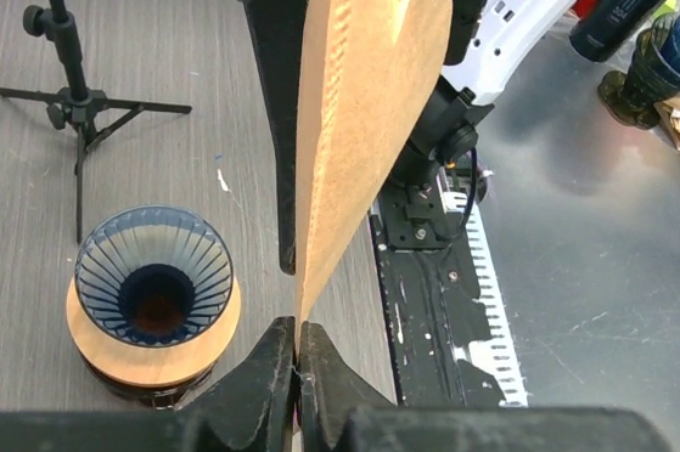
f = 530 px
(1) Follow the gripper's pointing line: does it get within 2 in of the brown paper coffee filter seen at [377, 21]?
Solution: No.
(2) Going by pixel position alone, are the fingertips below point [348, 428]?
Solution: No.
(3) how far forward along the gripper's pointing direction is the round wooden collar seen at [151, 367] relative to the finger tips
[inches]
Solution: Approx. 3.6 in.
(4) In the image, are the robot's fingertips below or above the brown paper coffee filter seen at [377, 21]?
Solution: Below.
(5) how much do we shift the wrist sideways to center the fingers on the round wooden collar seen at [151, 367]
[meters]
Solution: 0.100 m to the left.
